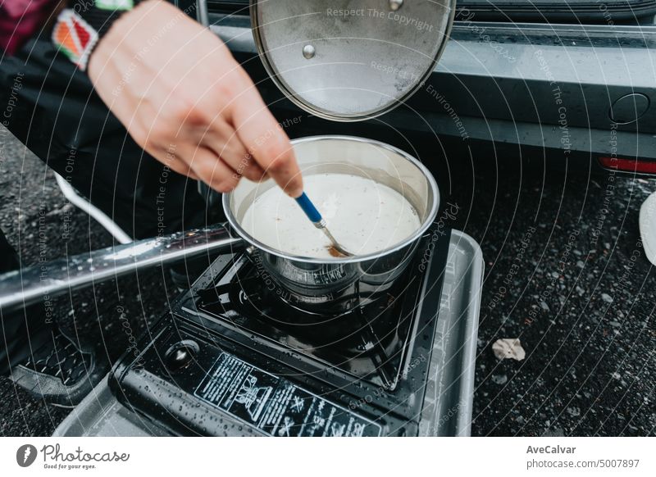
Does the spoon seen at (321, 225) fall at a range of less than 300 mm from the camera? no
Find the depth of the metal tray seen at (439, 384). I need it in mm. 417 mm
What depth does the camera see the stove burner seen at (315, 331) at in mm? 407 mm
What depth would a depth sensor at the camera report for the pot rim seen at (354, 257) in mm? 338 mm
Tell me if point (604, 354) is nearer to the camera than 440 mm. no
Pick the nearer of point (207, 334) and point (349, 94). point (207, 334)
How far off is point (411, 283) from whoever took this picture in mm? 433 mm
